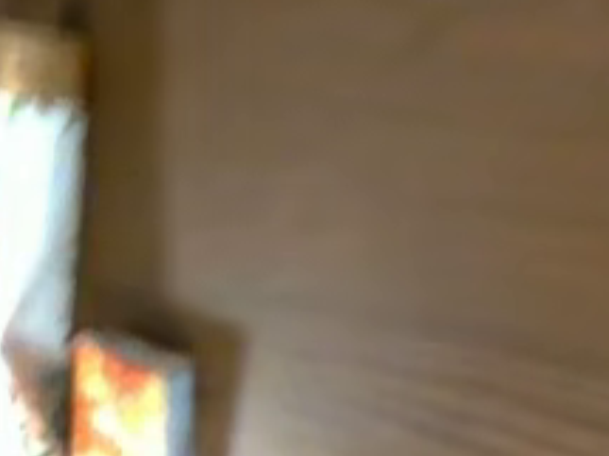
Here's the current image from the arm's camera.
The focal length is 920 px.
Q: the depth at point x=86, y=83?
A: ~410 mm
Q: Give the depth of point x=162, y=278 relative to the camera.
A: ~402 mm
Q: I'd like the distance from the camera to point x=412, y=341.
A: ~329 mm
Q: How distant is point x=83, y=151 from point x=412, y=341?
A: ~177 mm
